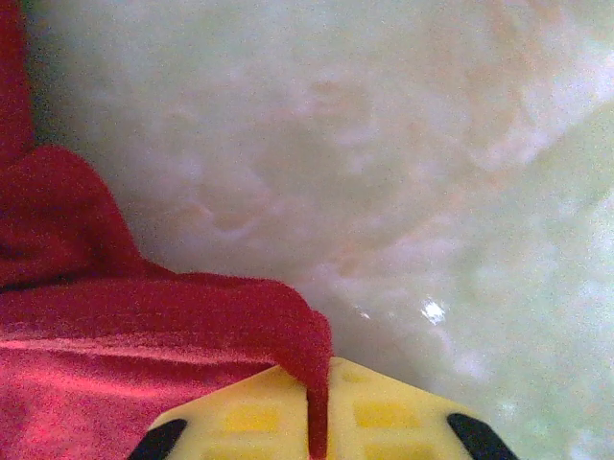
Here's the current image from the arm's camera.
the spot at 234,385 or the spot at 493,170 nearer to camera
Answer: spot at 234,385
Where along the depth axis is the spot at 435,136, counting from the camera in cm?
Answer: 10.6
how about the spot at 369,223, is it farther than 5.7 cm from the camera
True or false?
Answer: True
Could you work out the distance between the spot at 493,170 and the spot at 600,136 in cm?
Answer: 3.1
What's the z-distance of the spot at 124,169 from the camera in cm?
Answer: 11.1
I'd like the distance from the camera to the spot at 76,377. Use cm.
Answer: 11.9
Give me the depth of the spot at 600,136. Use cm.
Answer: 10.6
